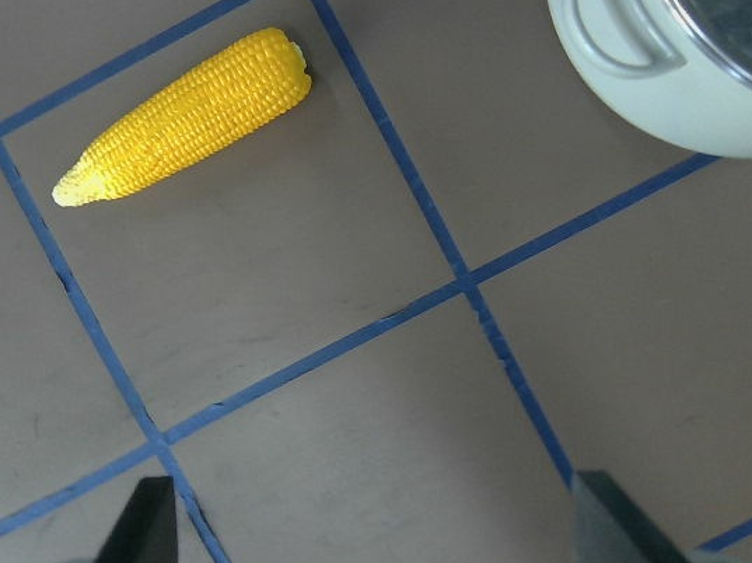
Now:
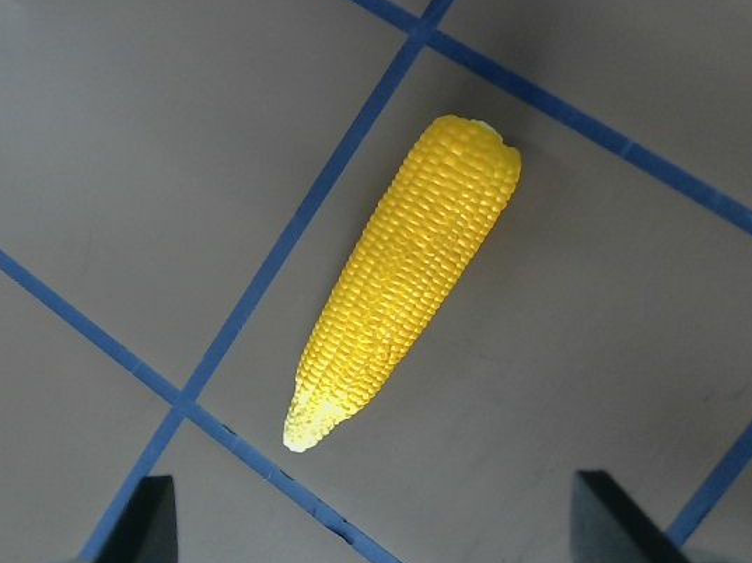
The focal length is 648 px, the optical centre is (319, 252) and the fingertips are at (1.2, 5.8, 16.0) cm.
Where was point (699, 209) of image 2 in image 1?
[403, 182]
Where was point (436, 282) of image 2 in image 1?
[211, 133]
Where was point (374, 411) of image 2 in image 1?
[128, 208]
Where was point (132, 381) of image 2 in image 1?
out of view
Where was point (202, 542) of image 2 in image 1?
out of view
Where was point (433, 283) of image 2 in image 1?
[208, 133]
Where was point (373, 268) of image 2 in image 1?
[173, 101]
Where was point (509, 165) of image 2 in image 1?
[296, 83]
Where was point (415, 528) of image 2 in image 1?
[117, 301]
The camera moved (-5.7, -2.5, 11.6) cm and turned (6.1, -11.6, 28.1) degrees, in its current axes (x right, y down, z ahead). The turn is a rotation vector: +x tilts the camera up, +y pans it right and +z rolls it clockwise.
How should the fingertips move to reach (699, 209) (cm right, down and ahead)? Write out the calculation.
Same point in image 1: (403, 182)
Lens distortion: small
Corrected for the turn = (403, 182) rotated by (-6.1, 11.6, -28.1) degrees = (507, 183)
Disparity in x = 507 - 699 = -192 px
Pixels from centre = 507 - 319 = 188 px
Depth = (focal length * move right - pixels from centre * move ahead) / disparity = (648 * (-5.7) - 188 * 11.6) / (-192) = (-3693.6 - 2180.8) / (-192) = -5874.4 / (-192) = 30.6 cm
Right of the camera = (x - centre x) * depth / focal length = (699 - 319) * 30.6 / 648 = 17.9 cm
Down from the camera = (y - centre y) * depth / focal length = (209 - 252) * 30.6 / 648 = -2.0 cm
From the fingertips = (right, down, depth) - fingertips = (17.9, -2.0, 30.6) - (1.2, 5.8, 16.0) = (16.7, -7.8, 14.6) cm
Between the fingers? no
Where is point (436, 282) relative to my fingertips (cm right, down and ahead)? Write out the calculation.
Same point in image 1: (211, 133)
Lens distortion: small
Corrected for the turn = (211, 133) rotated by (-6.1, 11.6, -28.1) degrees = (313, 234)
Disparity in x = 313 - 436 = -123 px
Pixels from centre = 313 - 319 = -6 px
Depth = (focal length * move right - pixels from centre * move ahead) / disparity = (648 * (-5.7) - (-6) * 11.6) / (-123) = (-3693.6 - (-69.6)) / (-123) = -3624 / (-123) = 29.5 cm
Right of the camera = (x - centre x) * depth / focal length = (436 - 319) * 29.5 / 648 = 5.3 cm
Down from the camera = (y - centre y) * depth / focal length = (282 - 252) * 29.5 / 648 = 1.4 cm
From the fingertips = (right, down, depth) - fingertips = (5.3, 1.4, 29.5) - (1.2, 5.8, 16.0) = (4.1, -4.4, 13.5) cm
Between the fingers? no
